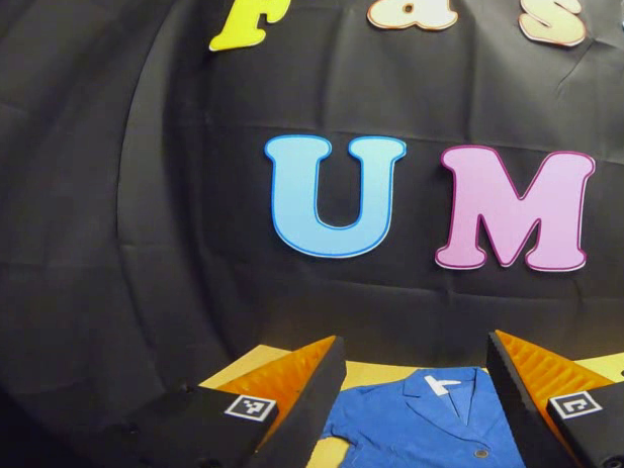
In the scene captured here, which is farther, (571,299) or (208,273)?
(208,273)

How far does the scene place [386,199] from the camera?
701 mm

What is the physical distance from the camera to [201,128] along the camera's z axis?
2.893 feet

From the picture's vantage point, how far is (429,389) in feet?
2.070

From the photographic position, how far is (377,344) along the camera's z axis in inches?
30.30

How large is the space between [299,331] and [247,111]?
67.5 cm

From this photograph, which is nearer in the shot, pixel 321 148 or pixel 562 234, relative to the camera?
pixel 562 234

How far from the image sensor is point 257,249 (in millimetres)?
849

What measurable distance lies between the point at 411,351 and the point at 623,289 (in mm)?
578

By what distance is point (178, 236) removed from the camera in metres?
0.931

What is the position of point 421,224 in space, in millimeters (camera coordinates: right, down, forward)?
(240, -21, 684)

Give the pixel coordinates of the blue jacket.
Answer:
(428, 459)

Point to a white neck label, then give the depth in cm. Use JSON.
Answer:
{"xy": [441, 384], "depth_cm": 64.9}

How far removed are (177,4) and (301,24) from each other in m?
0.538

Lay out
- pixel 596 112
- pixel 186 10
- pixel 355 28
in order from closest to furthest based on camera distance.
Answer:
1. pixel 596 112
2. pixel 355 28
3. pixel 186 10

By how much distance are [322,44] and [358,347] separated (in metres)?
0.897

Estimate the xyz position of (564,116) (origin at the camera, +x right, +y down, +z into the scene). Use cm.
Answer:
(55.6, -30.0, 51.7)

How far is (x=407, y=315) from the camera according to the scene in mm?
730

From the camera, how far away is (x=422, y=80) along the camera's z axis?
0.639 m
